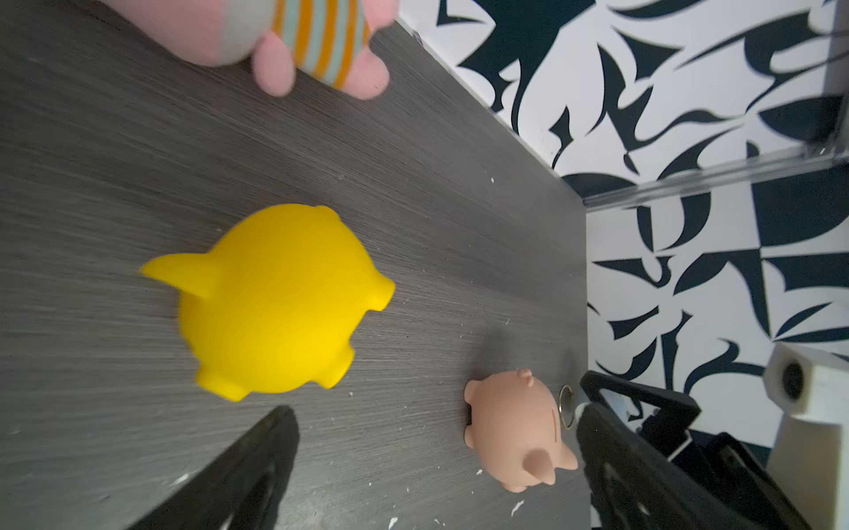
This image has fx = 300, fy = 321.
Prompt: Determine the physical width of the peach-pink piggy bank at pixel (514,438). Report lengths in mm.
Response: 109 mm

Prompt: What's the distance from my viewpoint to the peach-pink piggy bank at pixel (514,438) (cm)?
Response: 31.5 cm

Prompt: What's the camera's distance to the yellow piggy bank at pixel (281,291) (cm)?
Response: 14.9 cm

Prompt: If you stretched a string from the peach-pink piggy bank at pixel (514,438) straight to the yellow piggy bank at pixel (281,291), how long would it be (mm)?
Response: 285 mm

